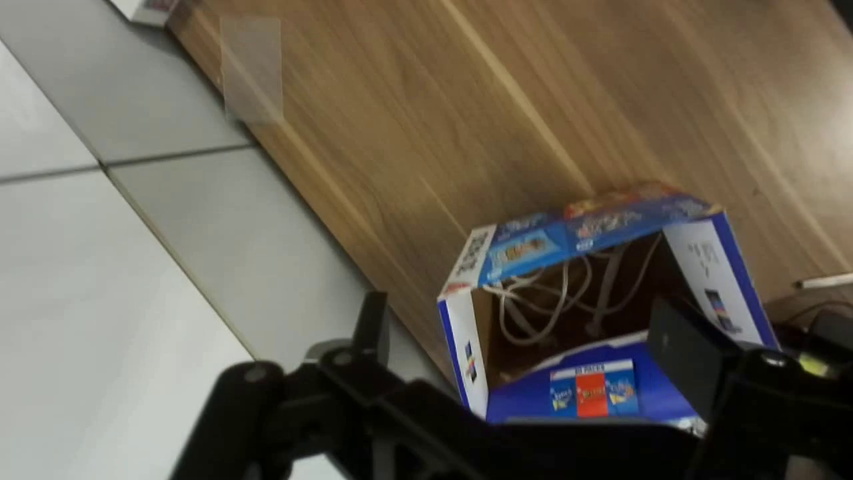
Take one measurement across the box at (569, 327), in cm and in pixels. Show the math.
Physical span ≈ 24.9 cm
Edges: (452, 359), (750, 280)
Apparent span = √((750 − 452)² + (359 − 280)²) = 308 px
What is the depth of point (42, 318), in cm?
37.0
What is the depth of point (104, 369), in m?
0.385
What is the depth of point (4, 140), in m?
0.426
